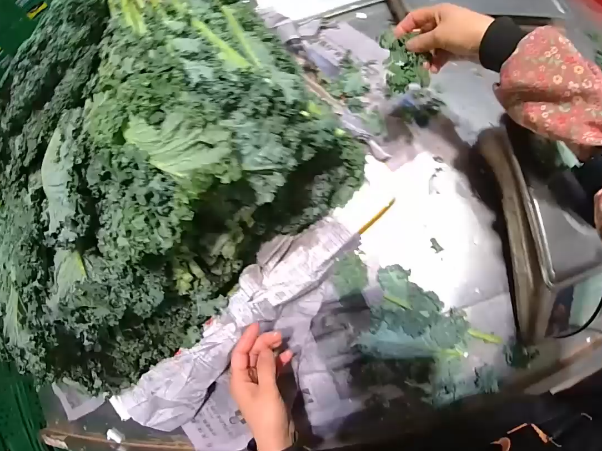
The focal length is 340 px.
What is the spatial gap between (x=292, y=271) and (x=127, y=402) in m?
0.353

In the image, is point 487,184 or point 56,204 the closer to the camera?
point 56,204

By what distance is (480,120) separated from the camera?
0.510 meters

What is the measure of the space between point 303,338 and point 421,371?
17.8cm

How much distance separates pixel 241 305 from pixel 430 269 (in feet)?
0.896

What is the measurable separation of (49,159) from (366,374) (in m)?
0.493

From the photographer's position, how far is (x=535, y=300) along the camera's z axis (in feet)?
1.277

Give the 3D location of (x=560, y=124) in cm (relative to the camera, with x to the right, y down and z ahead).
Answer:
(21.8, -8.3, 21.8)

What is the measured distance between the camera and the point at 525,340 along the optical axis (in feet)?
1.361

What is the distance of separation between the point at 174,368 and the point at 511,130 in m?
0.569

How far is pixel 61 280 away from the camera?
0.292 m

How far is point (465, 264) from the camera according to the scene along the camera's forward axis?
1.553ft

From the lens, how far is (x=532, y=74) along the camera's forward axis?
0.728 ft

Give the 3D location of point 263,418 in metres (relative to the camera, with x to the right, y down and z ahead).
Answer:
(-0.044, 0.210, 0.327)

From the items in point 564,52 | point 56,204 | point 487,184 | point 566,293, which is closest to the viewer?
point 564,52

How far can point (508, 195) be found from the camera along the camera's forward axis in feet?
1.372

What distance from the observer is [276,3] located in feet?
1.851

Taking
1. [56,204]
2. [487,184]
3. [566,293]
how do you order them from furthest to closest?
[487,184] > [566,293] > [56,204]

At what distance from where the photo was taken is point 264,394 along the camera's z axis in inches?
13.25

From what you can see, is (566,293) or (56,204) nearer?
(56,204)

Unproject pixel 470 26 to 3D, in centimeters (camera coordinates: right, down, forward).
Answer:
(16.0, -19.0, 25.7)

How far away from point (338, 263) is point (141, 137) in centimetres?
31.3
